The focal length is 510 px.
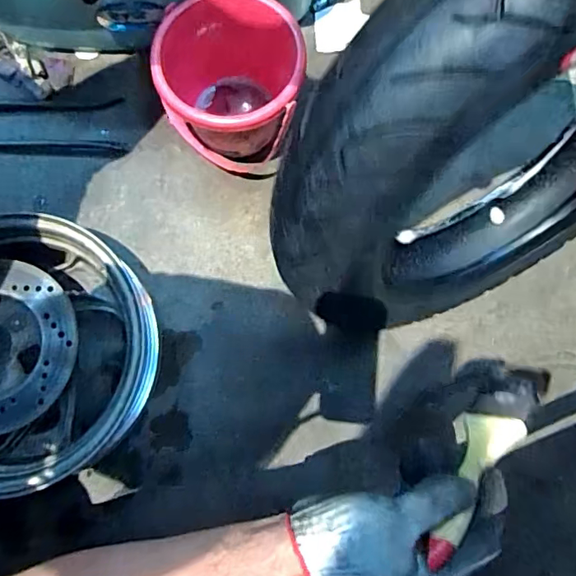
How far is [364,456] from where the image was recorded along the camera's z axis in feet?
1.80

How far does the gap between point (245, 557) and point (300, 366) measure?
255 millimetres

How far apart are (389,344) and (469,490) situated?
24.5 centimetres

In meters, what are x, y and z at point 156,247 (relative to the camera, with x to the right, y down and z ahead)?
(-0.154, -0.048, 0.584)

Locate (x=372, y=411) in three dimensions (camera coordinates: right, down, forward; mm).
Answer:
(91, 134, 564)

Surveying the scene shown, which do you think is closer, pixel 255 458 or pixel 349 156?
pixel 349 156

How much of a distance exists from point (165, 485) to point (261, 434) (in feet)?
0.38

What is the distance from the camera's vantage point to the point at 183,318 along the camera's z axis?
578 millimetres

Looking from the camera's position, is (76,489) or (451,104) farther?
(76,489)

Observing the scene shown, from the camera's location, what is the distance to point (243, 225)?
59.6cm

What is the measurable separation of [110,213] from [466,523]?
0.47m

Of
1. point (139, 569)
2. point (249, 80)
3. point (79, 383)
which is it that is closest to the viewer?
point (139, 569)

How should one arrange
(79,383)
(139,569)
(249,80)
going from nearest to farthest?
(139,569), (79,383), (249,80)

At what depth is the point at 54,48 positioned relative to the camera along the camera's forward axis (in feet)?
2.02

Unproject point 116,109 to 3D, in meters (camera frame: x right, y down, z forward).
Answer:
(-0.214, -0.221, 0.613)

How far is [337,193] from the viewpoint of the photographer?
0.28 m

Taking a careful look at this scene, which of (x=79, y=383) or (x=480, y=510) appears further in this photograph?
(x=79, y=383)

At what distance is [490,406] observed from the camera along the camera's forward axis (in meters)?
0.41

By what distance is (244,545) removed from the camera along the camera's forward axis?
34.5cm

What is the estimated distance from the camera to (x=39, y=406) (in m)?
0.46

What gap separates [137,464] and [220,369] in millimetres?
132

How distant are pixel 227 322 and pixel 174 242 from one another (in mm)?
114

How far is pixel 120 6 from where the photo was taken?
528 mm
